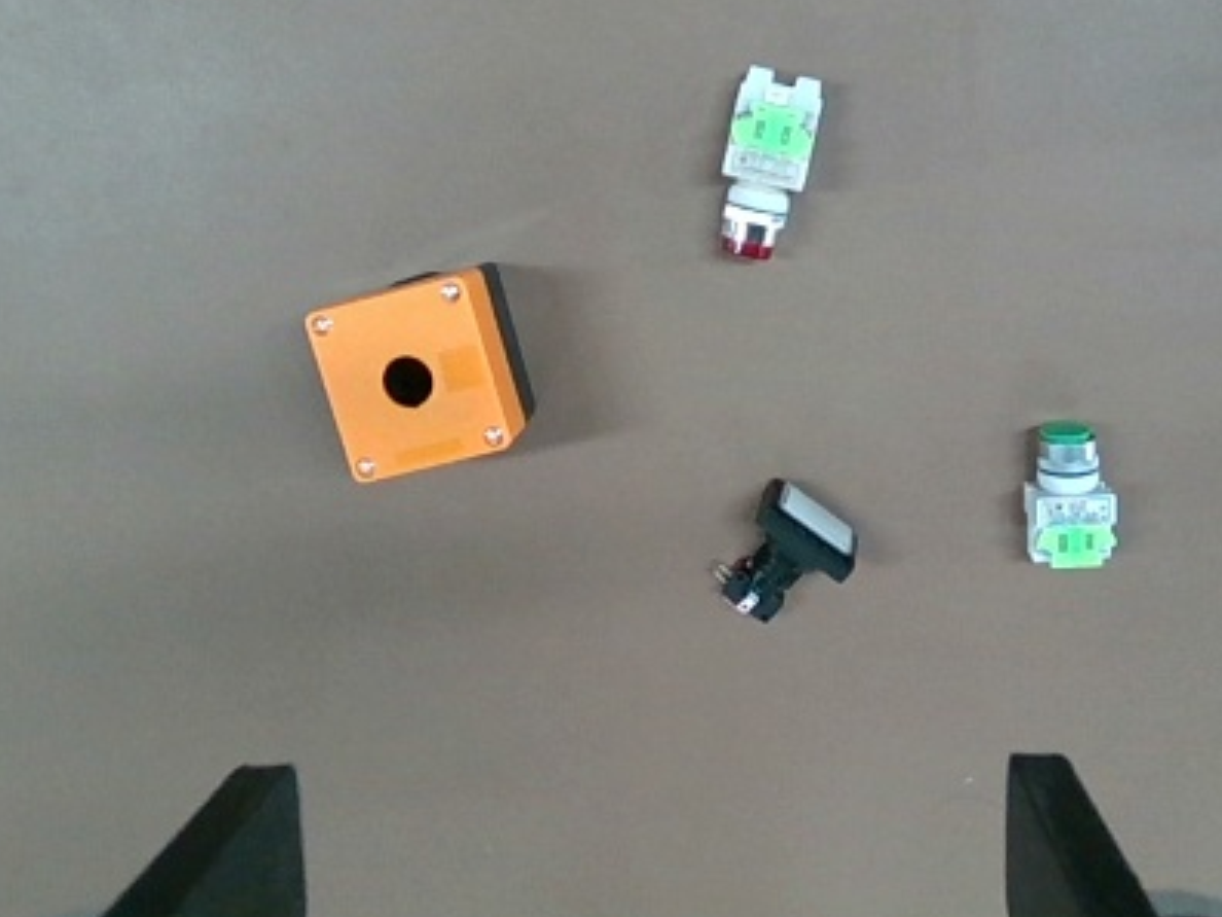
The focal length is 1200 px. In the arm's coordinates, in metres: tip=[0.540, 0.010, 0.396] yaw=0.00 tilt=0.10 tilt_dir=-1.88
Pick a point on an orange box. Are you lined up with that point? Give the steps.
Orange box: at (424, 368)
Spot straight below the gripper: (741, 312)
Gap right in the image ≈ -0.136 m
Gap up in the image ≈ -0.014 m
Image right, in the arm's axes = (cos(yaw), sin(yaw)) = (cos(0.00), sin(0.00)) = (1.000, 0.000)
Image up, in the arm's axes = (-sin(yaw), cos(yaw)) = (0.000, 1.000)
Move = gap right · image right + gap up · image up = -0.136 · (1.000, 0.000) + (-0.014) · (0.000, 1.000) = (-0.136, -0.014) m
Target = tip + move = (0.540, 0.010) + (-0.136, -0.014) = (0.404, -0.004) m
Distance to move = √((-0.136)² + (-0.014)²) = 0.137 m
Lined up (within 0.02 m)? 0.137 ≥ 0.02, so no
